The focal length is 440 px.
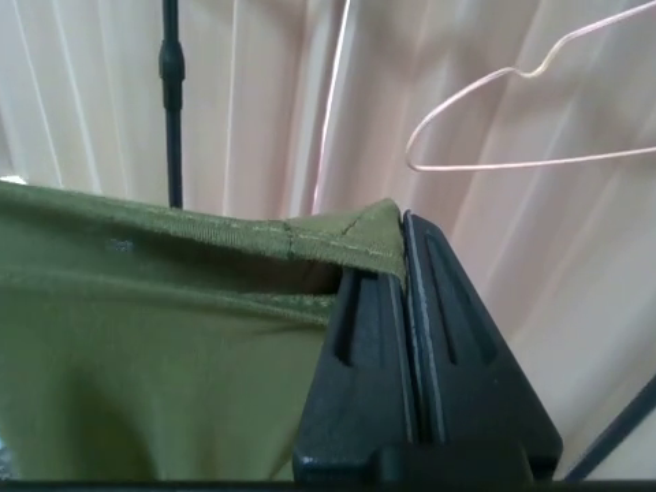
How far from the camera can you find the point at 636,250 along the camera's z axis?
0.66 metres

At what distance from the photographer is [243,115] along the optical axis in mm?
883

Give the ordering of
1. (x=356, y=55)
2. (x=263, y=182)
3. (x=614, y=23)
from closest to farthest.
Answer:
(x=614, y=23) → (x=356, y=55) → (x=263, y=182)

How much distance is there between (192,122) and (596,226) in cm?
80.5

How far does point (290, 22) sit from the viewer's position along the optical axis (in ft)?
2.37

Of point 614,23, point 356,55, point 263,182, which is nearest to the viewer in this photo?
point 614,23

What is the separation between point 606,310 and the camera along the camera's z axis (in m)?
0.74

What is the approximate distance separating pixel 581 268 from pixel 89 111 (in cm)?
114.9

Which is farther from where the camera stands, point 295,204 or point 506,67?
point 295,204

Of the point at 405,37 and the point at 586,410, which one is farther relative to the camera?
the point at 586,410

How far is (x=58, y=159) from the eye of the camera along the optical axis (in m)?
1.26

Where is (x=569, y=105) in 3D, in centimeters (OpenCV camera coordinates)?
(34.1, -19.8, 60.4)

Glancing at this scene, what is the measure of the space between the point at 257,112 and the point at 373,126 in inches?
9.30

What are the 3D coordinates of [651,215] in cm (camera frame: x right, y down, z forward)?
(48.1, -4.6, 62.5)

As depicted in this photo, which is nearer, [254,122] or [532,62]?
[532,62]

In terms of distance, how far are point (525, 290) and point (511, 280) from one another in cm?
3.0

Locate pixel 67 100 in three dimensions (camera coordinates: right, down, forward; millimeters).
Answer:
(-638, -358, 1147)

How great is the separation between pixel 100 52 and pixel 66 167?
0.44 m

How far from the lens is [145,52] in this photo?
0.95 metres

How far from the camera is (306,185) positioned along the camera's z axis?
92.0 cm

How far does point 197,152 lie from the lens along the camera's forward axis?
101.4 centimetres

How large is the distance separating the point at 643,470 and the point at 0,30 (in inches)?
68.60

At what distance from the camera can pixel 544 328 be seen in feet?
2.68
